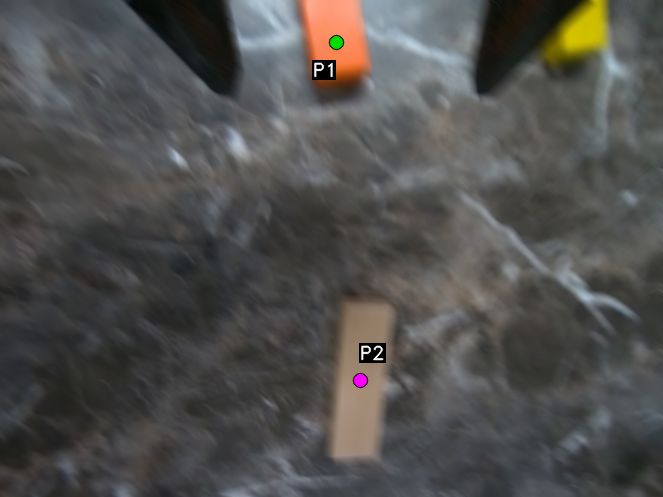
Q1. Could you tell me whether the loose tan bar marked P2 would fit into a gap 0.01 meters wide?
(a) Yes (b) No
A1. b

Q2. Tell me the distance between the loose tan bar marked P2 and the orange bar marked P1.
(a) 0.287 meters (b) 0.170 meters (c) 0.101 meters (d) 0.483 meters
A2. b

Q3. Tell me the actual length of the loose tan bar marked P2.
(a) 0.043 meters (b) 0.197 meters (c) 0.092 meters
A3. c

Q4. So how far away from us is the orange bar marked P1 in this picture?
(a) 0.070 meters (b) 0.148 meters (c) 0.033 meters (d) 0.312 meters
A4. b

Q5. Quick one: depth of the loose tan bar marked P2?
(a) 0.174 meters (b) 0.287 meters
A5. a

